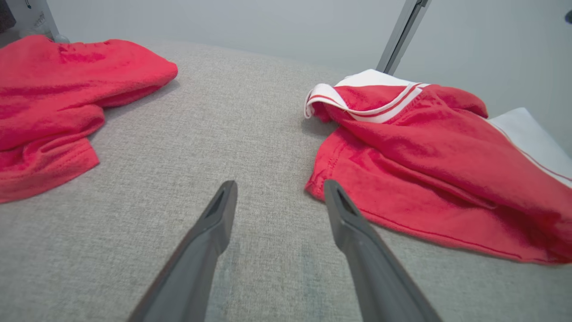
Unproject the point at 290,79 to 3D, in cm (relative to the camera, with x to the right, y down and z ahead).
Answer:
(1.0, -10.5, 30.2)

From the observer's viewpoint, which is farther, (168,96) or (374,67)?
(374,67)

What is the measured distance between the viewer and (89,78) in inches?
7.01

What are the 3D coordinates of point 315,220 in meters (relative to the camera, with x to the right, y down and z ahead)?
(0.022, 0.045, 0.155)

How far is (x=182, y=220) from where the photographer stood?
0.141 metres

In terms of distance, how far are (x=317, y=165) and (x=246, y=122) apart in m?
0.086

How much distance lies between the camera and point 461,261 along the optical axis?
0.150 meters

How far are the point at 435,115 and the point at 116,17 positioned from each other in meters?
0.786

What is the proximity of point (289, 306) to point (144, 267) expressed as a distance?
0.084 metres

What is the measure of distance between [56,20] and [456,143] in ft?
3.180

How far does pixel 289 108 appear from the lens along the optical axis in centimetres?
24.4

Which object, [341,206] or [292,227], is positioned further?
[292,227]

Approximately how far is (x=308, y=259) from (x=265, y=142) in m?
0.103

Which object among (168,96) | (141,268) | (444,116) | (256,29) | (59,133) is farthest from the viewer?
(256,29)

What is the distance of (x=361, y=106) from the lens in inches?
8.21

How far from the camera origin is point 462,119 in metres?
0.184

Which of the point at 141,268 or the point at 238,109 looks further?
the point at 238,109

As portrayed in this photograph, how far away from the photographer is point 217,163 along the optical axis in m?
0.175

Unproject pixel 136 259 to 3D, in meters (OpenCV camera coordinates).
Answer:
(-0.084, 0.059, 0.123)

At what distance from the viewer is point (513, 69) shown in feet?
2.040

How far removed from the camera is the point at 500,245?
0.156 metres

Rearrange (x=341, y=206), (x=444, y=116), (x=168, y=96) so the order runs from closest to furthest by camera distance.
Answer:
(x=341, y=206) < (x=444, y=116) < (x=168, y=96)

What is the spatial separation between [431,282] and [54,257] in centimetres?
22.7
